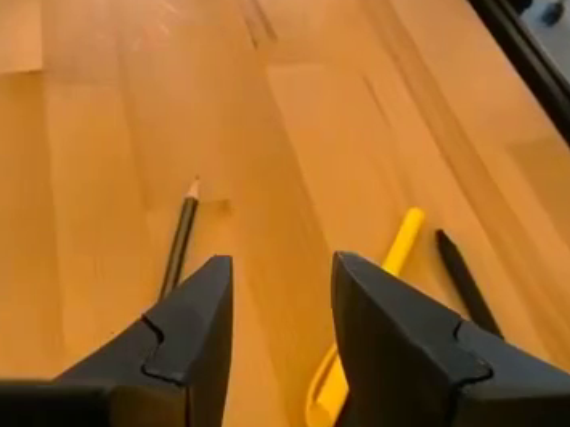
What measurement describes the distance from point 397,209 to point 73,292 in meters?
0.19

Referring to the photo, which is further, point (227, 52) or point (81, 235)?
point (227, 52)

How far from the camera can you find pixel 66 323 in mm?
243

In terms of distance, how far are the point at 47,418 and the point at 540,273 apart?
0.32 metres

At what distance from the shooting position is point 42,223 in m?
0.26

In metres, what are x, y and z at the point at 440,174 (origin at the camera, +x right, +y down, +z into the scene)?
(0.094, -0.025, 0.332)

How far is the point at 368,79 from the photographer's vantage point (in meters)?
0.36

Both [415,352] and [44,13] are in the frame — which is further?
[44,13]

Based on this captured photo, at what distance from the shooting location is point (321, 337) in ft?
0.87

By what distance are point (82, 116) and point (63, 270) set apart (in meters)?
0.10

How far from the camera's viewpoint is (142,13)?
0.35m

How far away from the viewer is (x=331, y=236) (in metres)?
0.29

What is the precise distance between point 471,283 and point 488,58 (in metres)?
0.18

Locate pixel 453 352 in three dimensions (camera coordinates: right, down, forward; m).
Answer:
(0.021, 0.017, 0.069)

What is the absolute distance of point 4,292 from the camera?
0.24 metres

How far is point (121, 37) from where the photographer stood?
337mm

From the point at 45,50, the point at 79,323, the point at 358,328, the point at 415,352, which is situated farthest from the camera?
the point at 45,50

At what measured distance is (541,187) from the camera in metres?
0.34

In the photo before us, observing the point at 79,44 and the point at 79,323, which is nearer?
the point at 79,323

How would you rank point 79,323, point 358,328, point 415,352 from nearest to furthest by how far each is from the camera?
point 415,352
point 358,328
point 79,323

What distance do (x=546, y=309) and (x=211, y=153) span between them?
204 millimetres

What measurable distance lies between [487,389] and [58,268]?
239 mm

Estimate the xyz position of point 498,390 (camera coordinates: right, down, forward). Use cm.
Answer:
(2.3, 1.9, 5.9)
